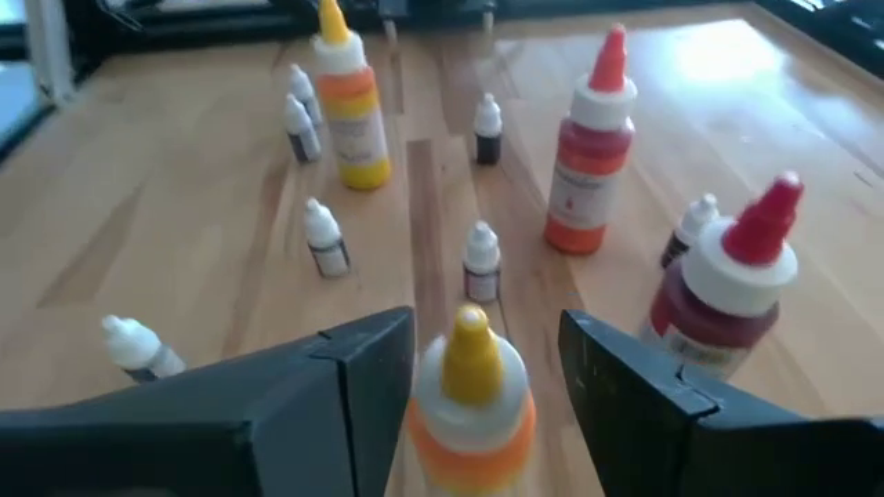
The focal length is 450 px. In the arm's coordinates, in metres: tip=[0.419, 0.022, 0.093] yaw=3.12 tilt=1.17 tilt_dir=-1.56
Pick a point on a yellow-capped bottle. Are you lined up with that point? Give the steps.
Yellow-capped bottle: pixel (471, 414)
Spot straight below the gripper: (497, 481)
Error right in the image ≈ -0.007 m
Error up in the image ≈ -0.019 m (measured parallel to the ground, though from here the point appears above the landing spot)
Image right, in the arm's axes = (cos(yaw), sin(yaw)) = (cos(3.12), sin(3.12)) = (-1.000, 0.022)
Image up, in the arm's axes = (-sin(yaw), cos(yaw)) = (-0.022, -1.000)
Move = error right × image right + error up × image up = -0.007 × (-1.000, 0.022) + (-0.019) × (-0.022, -1.000) = (0.007, 0.019) m
Target = tip + move = (0.419, 0.022) + (0.007, 0.019) = (0.426, 0.041) m
Length of the move = √(0.007² + 0.019²) = 0.02025 m
Lined up (within 0.02 m)? 0.02025 ≥ 0.02, so no
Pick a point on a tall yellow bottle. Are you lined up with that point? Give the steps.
Tall yellow bottle: pixel (346, 83)
Spot straight below the gripper: (497, 481)
Error right in the image ≈ -0.073 m
Error up in the image ≈ 0.185 m
Image right, in the arm's axes = (cos(yaw), sin(yaw)) = (cos(3.12), sin(3.12)) = (-1.000, 0.022)
Image up, in the arm's axes = (-sin(yaw), cos(yaw)) = (-0.022, -1.000)
Move = error right × image right + error up × image up = -0.073 × (-1.000, 0.022) + 0.185 × (-0.022, -1.000) = (0.069, -0.187) m
Target = tip + move = (0.419, 0.022) + (0.069, -0.187) = (0.488, -0.165) m
Length of the move = √(0.069² + (-0.187)²) = 0.199 m
Lined up (within 0.02 m)? 0.199 ≥ 0.02, so no
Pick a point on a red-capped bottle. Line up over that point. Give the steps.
Red-capped bottle: pixel (597, 130)
Spot straight below the gripper: (497, 481)
Error right in the image ≈ 0.054 m
Error up in the image ≈ 0.118 m
Image right, in the arm's axes = (cos(yaw), sin(yaw)) = (cos(3.12), sin(3.12)) = (-1.000, 0.022)
Image up, in the arm's axes = (-sin(yaw), cos(yaw)) = (-0.022, -1.000)
Move = error right × image right + error up × image up = 0.054 × (-1.000, 0.022) + 0.118 × (-0.022, -1.000) = (-0.057, -0.117) m
Target = tip + move = (0.419, 0.022) + (-0.057, -0.117) = (0.362, -0.095) m
Length of the move = √((-0.057)² + (-0.117)²) = 0.130 m
Already lined up (within 0.02 m)? 0.130 ≥ 0.02, so no
